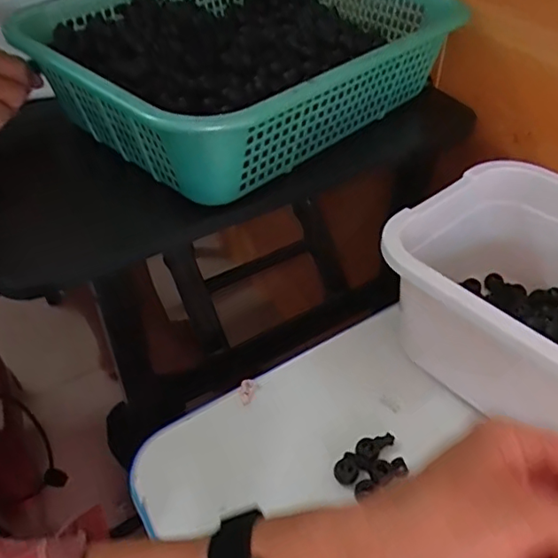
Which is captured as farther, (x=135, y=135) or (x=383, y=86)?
(x=383, y=86)

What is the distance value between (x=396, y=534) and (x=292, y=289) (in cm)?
45.0

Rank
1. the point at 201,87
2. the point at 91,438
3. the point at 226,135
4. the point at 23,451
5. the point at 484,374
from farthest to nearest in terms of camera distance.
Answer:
the point at 91,438 → the point at 23,451 → the point at 201,87 → the point at 484,374 → the point at 226,135

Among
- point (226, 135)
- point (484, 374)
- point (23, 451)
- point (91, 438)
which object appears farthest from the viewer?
point (91, 438)

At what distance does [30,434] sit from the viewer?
114.5 centimetres

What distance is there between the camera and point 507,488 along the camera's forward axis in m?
0.254

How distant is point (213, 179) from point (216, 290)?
0.210 meters

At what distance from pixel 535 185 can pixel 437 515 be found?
341mm

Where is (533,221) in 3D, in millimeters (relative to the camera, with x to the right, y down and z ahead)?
(231, -52, 513)

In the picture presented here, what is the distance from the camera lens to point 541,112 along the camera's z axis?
57.4cm

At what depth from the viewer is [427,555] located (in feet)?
0.836

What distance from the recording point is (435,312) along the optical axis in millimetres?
461

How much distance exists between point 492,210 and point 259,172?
21.6 cm

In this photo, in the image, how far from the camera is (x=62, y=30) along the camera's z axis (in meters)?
0.573

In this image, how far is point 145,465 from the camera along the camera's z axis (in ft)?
1.432

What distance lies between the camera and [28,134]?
0.558 meters

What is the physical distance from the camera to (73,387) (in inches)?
50.76

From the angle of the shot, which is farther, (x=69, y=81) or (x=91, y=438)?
(x=91, y=438)

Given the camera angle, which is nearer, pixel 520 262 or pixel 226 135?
pixel 226 135

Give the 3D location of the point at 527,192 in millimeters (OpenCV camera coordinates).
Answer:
(220, -76, 498)

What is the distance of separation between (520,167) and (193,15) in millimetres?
363

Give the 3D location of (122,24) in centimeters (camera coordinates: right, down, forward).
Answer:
(-16.2, -26.4, 59.2)

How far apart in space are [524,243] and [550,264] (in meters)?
0.030
